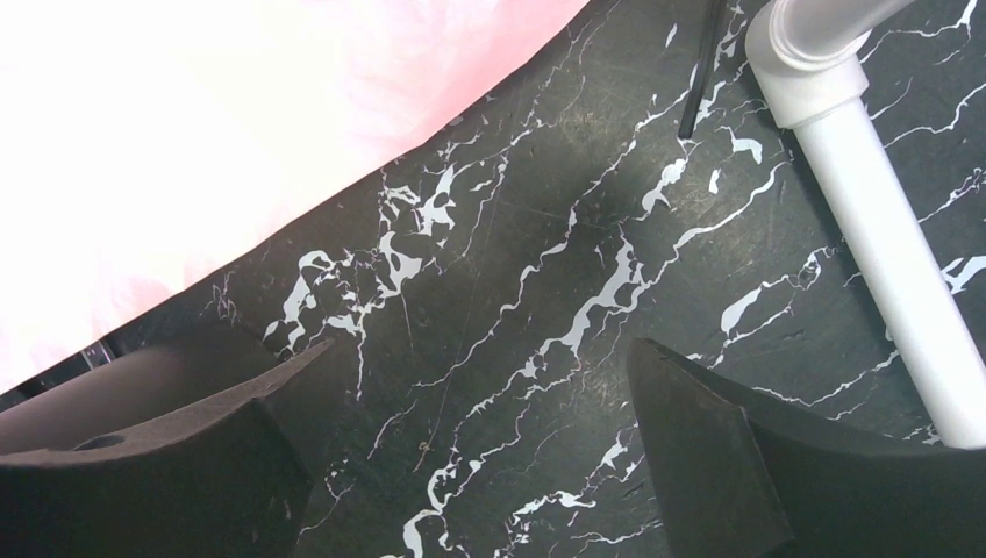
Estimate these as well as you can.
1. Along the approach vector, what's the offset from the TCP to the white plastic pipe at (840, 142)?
8.8 centimeters
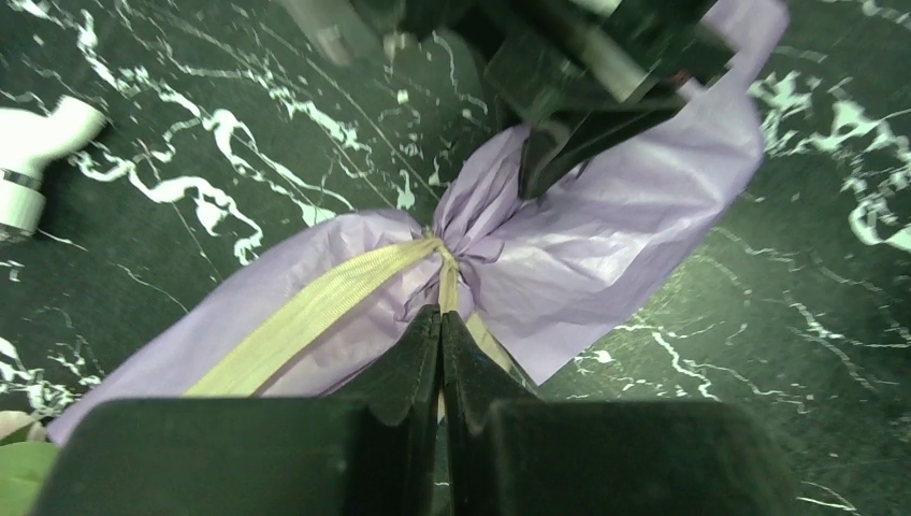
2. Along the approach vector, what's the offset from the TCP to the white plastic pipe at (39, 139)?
12.4 centimeters
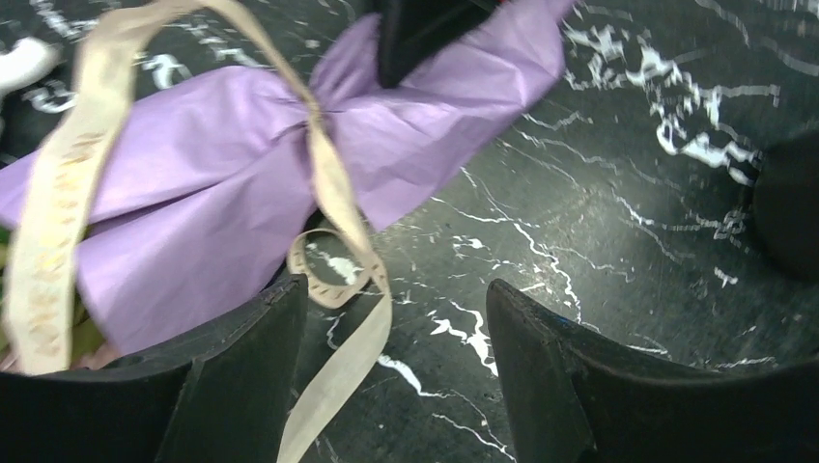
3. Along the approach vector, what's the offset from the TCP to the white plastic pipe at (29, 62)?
17.0 centimeters
